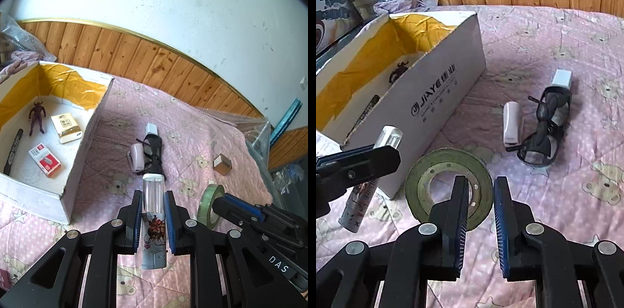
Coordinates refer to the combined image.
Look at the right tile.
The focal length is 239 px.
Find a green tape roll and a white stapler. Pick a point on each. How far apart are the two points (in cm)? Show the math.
Green tape roll: pixel (437, 192), depth ~ 29.5 cm
White stapler: pixel (512, 124), depth ~ 30.9 cm
Offset across the image ~ 13.1 cm
Depth offset = 30.9 - 29.5 = 1.4 cm
Total distance = sqrt(offset across the image**2 + depth offset**2) = sqrt(13.1**2 + 1.4**2) = 13.2 cm
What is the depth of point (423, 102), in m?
0.310
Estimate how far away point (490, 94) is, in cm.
40.5
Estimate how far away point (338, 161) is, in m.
0.120
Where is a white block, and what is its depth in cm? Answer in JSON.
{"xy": [563, 80], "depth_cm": 37.3}
